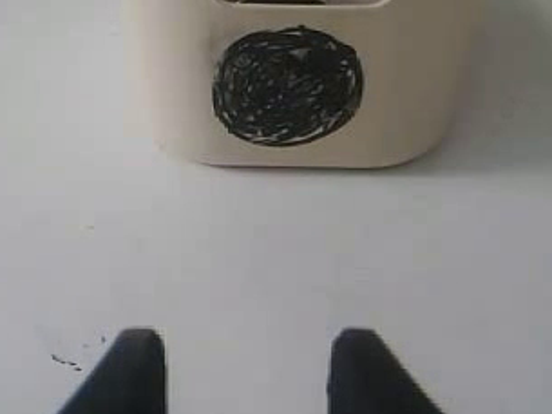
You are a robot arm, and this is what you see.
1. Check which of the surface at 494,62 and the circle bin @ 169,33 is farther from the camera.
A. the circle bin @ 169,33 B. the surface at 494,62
B.
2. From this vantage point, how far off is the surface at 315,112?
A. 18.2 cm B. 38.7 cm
B.
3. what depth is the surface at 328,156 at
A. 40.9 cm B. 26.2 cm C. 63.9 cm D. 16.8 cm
A.
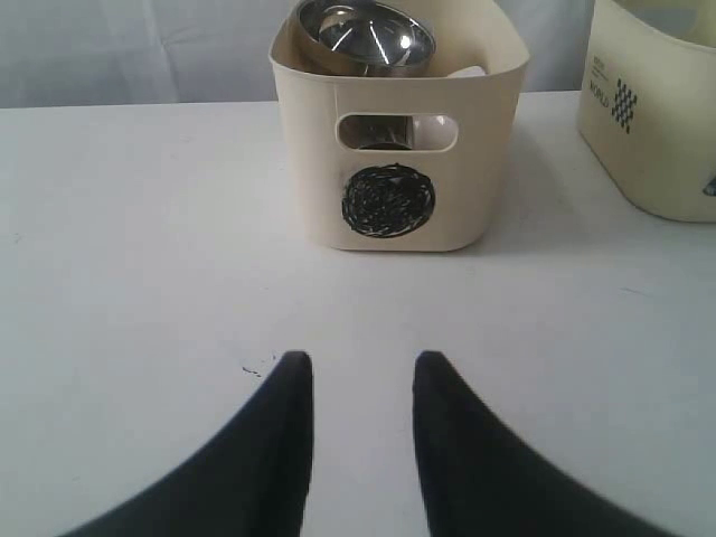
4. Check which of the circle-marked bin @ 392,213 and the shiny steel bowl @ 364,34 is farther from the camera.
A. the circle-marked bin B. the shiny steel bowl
B.
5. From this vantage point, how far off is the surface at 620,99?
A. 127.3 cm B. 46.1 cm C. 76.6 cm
B.
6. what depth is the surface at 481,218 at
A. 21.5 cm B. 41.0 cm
B.
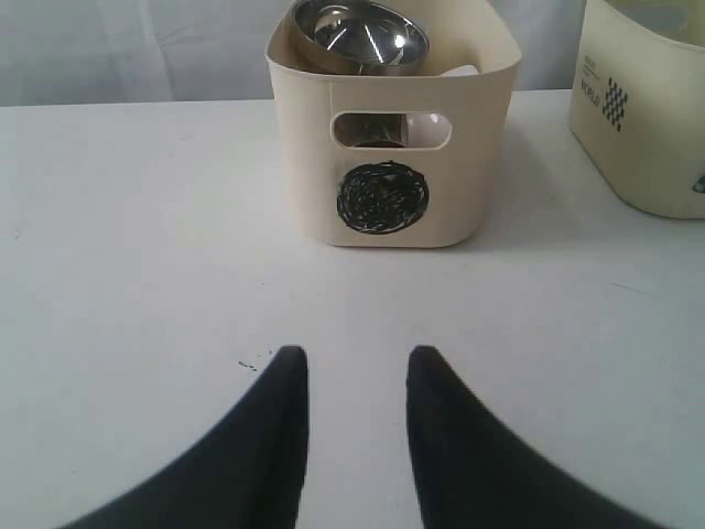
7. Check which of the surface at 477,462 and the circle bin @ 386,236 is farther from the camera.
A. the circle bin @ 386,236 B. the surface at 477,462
A.
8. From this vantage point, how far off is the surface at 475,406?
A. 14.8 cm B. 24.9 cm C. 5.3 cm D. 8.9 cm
D.
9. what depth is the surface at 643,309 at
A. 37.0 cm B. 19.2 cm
A.
